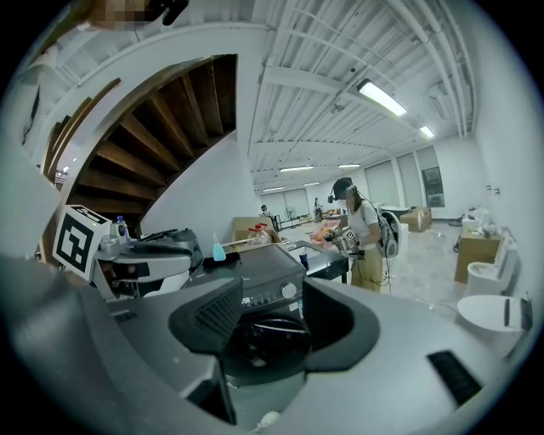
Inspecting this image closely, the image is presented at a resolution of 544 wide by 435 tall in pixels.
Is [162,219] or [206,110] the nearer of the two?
[206,110]

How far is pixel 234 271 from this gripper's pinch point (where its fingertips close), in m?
0.607

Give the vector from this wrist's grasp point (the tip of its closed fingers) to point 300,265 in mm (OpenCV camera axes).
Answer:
(142, 184, 453)

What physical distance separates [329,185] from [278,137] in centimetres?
356.1

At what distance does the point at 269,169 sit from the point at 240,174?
2.709m

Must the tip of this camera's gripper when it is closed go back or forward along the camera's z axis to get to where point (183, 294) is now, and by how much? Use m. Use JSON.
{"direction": "back", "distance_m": 0.049}

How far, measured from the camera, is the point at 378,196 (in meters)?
4.455

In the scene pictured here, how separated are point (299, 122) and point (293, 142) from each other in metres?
0.686

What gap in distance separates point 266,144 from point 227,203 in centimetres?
164.2

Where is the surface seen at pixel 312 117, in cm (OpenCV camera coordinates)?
(72.3, -169.4, 188.5)

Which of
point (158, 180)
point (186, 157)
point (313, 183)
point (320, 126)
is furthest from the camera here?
point (313, 183)

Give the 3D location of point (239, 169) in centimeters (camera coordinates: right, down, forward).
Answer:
(-50.1, -70.4, 193.1)

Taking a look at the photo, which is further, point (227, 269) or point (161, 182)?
point (161, 182)

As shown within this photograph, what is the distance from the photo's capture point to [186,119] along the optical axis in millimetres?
1005

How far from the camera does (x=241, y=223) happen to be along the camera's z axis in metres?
1.798

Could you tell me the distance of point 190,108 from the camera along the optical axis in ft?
2.901

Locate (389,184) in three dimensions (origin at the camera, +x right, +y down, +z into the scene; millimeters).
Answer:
(4677, -1160, 3935)

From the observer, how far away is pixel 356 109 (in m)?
1.606

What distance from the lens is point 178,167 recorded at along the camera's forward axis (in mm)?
1485

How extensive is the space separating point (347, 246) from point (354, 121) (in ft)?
8.511

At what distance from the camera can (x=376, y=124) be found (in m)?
2.013

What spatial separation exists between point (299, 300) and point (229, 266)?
43.4 cm

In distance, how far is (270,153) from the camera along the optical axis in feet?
10.392

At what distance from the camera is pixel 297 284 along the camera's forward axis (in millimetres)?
508

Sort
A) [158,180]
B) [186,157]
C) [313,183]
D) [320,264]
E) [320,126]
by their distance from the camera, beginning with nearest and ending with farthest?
[320,264] < [158,180] < [186,157] < [320,126] < [313,183]

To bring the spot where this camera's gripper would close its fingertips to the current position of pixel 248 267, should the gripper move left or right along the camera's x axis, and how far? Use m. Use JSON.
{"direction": "left", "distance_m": 0.114}
